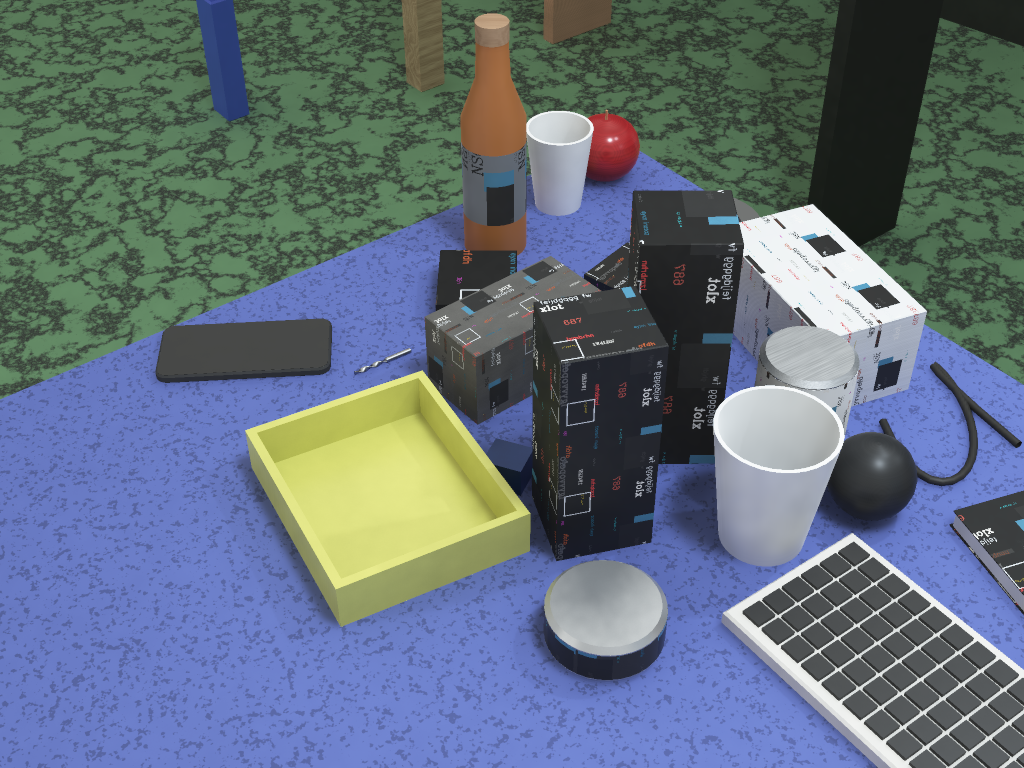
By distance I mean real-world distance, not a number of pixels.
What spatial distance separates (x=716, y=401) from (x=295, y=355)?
37.2 cm

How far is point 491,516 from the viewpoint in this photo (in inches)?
41.15

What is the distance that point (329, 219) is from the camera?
9.269 ft

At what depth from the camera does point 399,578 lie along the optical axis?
3.176 ft

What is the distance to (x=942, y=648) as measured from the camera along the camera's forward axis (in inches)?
36.61

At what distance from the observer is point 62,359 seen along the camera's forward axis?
97.81 inches

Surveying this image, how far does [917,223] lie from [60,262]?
68.11 inches

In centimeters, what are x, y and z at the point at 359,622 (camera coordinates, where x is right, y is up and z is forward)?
(-10.8, -16.9, 97.1)

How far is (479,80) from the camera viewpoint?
1202 mm

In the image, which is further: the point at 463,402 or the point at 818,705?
the point at 463,402

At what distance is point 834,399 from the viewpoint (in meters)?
1.01

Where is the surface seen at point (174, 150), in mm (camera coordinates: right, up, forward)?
(-748, 518, 3036)

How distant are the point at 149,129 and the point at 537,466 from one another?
2.34 meters

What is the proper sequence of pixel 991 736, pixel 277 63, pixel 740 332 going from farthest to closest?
1. pixel 277 63
2. pixel 740 332
3. pixel 991 736

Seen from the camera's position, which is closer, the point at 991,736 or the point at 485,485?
the point at 991,736

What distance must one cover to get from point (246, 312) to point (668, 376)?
423 mm

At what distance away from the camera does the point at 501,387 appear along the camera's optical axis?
3.683ft
